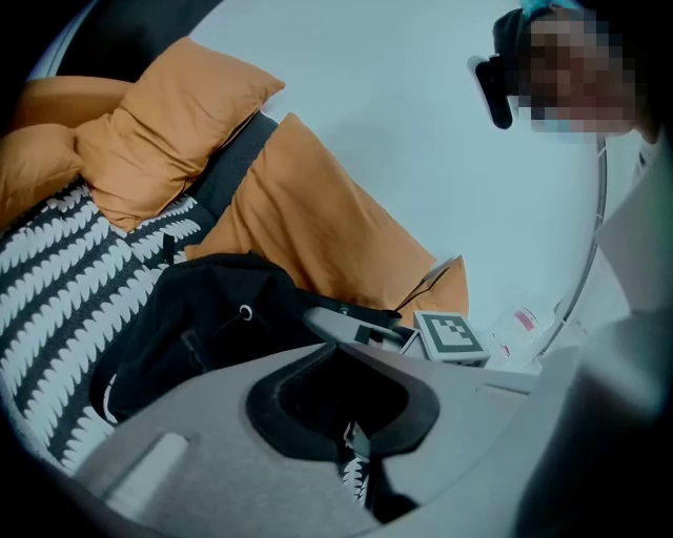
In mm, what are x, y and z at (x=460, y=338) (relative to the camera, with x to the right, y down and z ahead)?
(109, 63, 113)

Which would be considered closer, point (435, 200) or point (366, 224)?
point (366, 224)

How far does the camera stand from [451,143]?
36.0cm

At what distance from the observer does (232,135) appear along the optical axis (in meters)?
0.263

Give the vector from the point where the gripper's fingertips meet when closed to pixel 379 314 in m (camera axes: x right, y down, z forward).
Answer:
(0.071, 0.033, 0.172)

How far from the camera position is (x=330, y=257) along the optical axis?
0.298 m

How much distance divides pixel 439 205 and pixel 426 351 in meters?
0.531

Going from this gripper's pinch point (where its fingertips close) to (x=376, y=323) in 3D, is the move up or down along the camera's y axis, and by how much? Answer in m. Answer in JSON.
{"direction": "down", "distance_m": 0.048}

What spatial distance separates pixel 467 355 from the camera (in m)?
0.095

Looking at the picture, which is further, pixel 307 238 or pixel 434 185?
pixel 434 185

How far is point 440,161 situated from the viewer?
39.4 centimetres

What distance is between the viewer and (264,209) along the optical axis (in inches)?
9.98

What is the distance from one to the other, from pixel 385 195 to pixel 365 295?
31.7 centimetres

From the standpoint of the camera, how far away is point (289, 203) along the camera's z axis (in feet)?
0.841

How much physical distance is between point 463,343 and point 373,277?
23.2 centimetres

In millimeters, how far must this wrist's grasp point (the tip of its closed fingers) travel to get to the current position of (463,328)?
117

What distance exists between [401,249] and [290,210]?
0.833 ft

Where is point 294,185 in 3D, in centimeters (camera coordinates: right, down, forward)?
(-7.1, -14.2, 25.1)

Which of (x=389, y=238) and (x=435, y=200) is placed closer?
(x=389, y=238)

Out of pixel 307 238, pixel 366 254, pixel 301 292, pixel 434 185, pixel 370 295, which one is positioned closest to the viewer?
pixel 301 292

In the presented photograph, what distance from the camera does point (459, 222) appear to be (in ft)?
1.635

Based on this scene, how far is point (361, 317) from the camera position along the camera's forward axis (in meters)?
0.263

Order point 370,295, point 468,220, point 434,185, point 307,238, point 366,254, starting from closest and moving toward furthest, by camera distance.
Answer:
point 307,238 < point 366,254 < point 370,295 < point 434,185 < point 468,220

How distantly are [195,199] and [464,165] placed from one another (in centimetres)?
82.4

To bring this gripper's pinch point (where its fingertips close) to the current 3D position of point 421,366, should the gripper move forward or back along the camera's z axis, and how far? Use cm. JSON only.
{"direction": "back", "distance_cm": 3.9}

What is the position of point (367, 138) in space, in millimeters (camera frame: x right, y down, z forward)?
(88, -365, 369)

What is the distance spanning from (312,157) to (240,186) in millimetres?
149
